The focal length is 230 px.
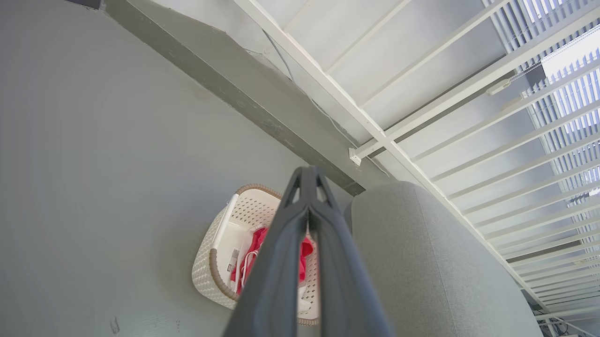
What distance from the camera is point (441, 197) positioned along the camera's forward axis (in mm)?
1174

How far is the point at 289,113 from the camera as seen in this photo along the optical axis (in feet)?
2.866

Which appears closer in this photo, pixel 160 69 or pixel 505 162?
pixel 160 69

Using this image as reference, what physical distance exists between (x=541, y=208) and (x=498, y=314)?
1086 millimetres

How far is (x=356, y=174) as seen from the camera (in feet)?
3.336

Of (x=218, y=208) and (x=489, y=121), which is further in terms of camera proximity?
(x=489, y=121)

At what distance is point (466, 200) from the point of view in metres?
1.227

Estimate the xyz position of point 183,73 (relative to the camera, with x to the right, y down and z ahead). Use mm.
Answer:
(-354, -269, 688)

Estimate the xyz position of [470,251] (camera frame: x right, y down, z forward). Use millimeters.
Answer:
(490, 260, 629)

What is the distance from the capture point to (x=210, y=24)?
0.788 meters

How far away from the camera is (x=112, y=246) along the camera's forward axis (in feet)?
1.250

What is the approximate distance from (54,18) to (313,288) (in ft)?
2.842

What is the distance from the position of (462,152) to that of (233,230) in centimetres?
109.4

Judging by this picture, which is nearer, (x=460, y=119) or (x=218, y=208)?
(x=218, y=208)

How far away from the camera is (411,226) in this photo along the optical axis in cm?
59.5

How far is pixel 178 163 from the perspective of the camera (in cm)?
54.2

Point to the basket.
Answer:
(220, 261)

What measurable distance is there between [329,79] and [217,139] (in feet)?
1.452
